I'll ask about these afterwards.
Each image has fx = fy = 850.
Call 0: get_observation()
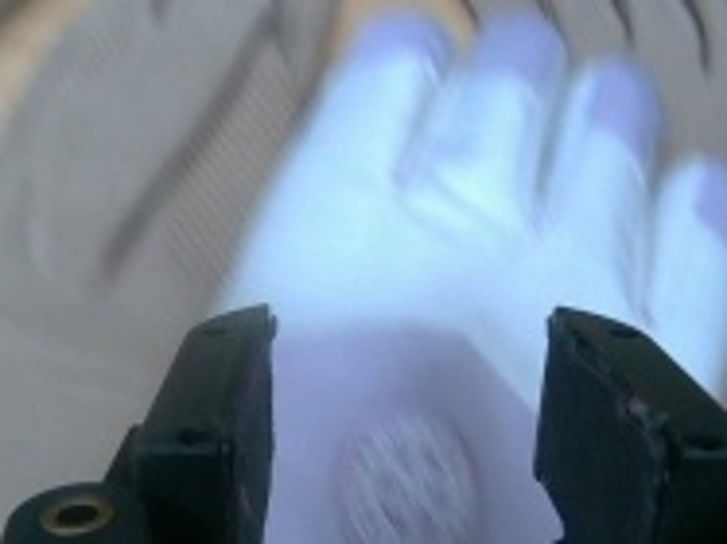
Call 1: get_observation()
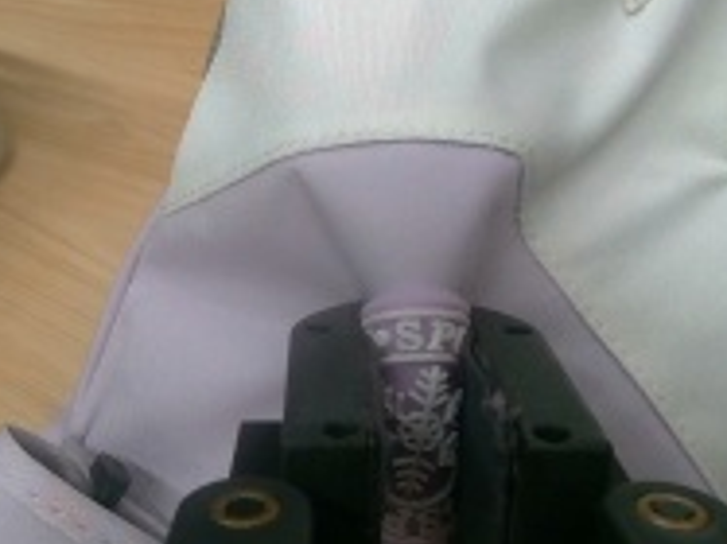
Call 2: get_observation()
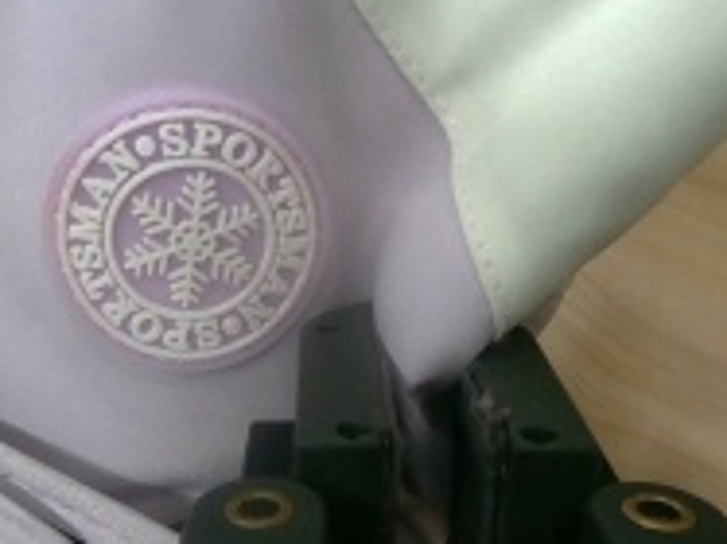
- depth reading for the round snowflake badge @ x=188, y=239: 3 inches
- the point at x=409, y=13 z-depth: 3 inches
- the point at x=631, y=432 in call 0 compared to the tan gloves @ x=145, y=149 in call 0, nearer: The point at x=631, y=432 in call 0
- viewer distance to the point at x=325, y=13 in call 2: 3 inches
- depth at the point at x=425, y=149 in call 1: 4 inches
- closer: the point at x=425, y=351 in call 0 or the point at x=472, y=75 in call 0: The point at x=425, y=351 in call 0
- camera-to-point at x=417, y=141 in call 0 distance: 8 inches
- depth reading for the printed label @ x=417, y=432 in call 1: 3 inches
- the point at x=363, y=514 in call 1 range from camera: 3 inches
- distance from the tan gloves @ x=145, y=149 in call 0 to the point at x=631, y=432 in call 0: 7 inches
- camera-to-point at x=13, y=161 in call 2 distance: 3 inches
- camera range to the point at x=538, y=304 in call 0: 6 inches
